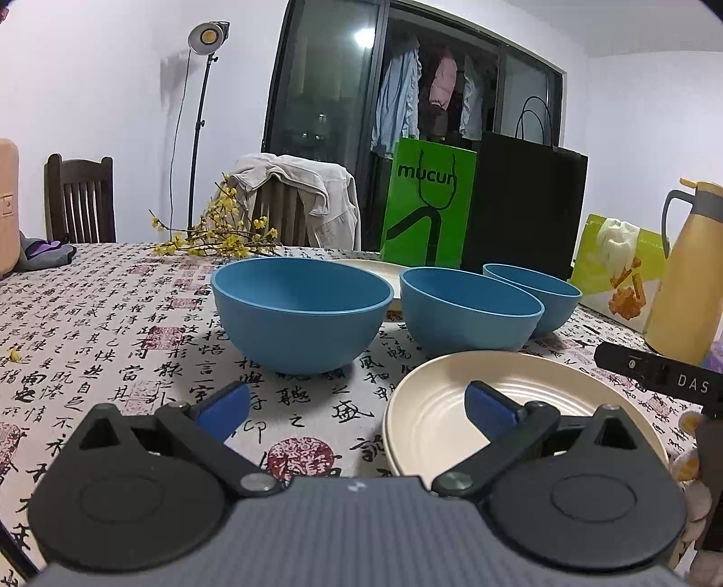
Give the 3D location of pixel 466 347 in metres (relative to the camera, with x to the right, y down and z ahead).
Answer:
(0.092, 0.040, 0.276)

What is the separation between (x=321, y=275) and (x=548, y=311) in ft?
0.905

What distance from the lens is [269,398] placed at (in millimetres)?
235

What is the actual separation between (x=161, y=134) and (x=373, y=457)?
6.266 ft

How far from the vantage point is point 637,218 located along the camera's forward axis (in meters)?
2.099

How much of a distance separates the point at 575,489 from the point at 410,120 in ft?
9.602

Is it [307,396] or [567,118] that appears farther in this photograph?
[567,118]

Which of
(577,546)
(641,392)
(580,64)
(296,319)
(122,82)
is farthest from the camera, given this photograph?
(580,64)

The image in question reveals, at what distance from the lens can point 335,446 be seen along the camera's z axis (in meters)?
0.198

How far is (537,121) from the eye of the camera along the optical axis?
231.5 cm

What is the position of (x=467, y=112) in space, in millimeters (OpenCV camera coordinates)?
(1045, -1793, 2729)

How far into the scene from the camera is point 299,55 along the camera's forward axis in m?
1.743

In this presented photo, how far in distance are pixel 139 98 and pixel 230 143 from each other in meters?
0.614

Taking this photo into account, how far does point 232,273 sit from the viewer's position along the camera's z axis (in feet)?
0.952

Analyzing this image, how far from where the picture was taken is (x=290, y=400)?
0.237 metres

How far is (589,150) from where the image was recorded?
7.798 ft

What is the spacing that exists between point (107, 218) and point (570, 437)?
4.441 feet

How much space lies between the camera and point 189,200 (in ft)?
5.302

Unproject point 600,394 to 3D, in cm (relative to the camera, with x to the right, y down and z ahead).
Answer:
(20.1, 7.8, 21.9)

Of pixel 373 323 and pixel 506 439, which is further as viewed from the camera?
pixel 373 323

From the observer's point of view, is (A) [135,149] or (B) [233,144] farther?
(B) [233,144]

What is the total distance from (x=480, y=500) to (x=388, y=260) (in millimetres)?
679

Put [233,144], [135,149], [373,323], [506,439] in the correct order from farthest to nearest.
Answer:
[233,144]
[135,149]
[373,323]
[506,439]
